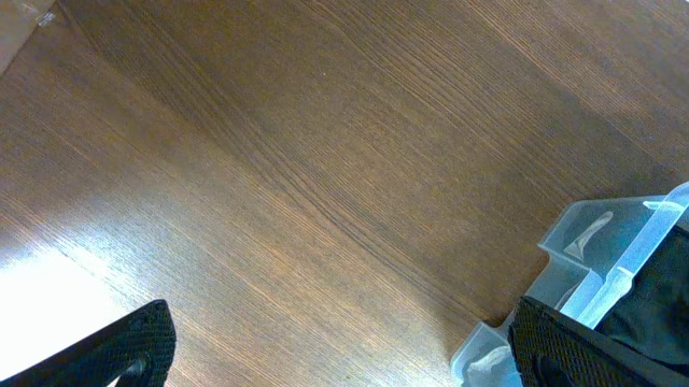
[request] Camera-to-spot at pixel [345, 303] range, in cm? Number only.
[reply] 38
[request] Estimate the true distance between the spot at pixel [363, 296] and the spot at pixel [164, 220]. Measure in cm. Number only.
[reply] 23
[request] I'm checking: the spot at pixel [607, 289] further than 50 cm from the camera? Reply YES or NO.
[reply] NO
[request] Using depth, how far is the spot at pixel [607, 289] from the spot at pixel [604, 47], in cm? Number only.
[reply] 27
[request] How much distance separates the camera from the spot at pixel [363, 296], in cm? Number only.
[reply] 38
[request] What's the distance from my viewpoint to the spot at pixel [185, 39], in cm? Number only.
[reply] 37
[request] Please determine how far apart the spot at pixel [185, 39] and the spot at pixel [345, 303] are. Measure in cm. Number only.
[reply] 33
